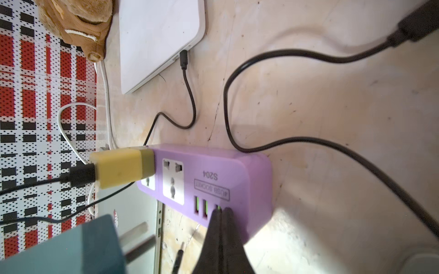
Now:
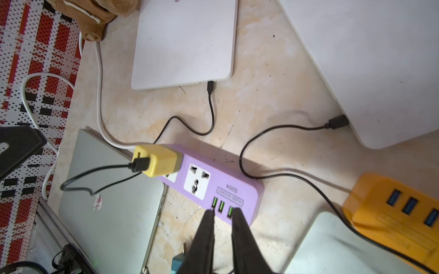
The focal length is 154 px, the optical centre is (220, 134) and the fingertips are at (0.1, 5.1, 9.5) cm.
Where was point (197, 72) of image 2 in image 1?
[166, 45]
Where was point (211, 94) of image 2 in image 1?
[186, 69]
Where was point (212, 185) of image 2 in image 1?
[189, 179]
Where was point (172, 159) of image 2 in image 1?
[131, 158]
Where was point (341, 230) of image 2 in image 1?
out of view
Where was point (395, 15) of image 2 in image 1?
out of view
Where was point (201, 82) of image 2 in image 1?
[174, 57]
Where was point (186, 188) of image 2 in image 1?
[166, 193]
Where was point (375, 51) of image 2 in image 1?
out of view
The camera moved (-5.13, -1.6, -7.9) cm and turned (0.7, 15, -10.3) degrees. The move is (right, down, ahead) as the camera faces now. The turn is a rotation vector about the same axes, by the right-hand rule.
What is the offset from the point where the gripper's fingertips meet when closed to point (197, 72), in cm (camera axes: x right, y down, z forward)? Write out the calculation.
In image 1: (166, 45)
Lens distortion: small
Corrected for the turn = (166, 45) rotated by (-0.7, -15, 10.3) degrees = (136, 24)
Parallax in x = 136 − 197 = -61 px
Pixels from centre = 136 − 220 = -84 px
Depth = (focal length × move right − pixels from centre × move ahead) / parallax = (154 × (-5.13) − (-84) × (-7.9)) / (-61) = (-790.02 − 663.6) / (-61) = -1453.62 / (-61) = 23.8 cm
Right of the camera ≈ -3.6 cm
Down from the camera ≈ -8.9 cm
From the fingertips = (right, down, depth) − fingertips = (-3.6, -8.9, 23.8) − (0.1, 5.1, 9.5) = (-3.7, -14.0, 14.3) cm
Would the fingertips close on that exact spot? no
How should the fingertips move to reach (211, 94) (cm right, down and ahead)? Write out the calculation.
In image 1: (186, 69)
Lens distortion: small
Corrected for the turn = (186, 69) rotated by (-0.7, -15, 10.3) degrees = (154, 56)
Parallax in x = 154 − 211 = -57 px
Pixels from centre = 154 − 220 = -66 px
Depth = (focal length × move right − pixels from centre × move ahead) / parallax = (154 × (-5.13) − (-66) × (-7.9)) / (-57) = (-790.02 − 521.4) / (-57) = -1311.42 / (-57) = 23.0 cm
Right of the camera ≈ -1.4 cm
Down from the camera ≈ -5.6 cm
From the fingertips = (right, down, depth) − fingertips = (-1.4, -5.6, 23.0) − (0.1, 5.1, 9.5) = (-1.5, -10.7, 13.5) cm
Would the fingertips close on that exact spot? no
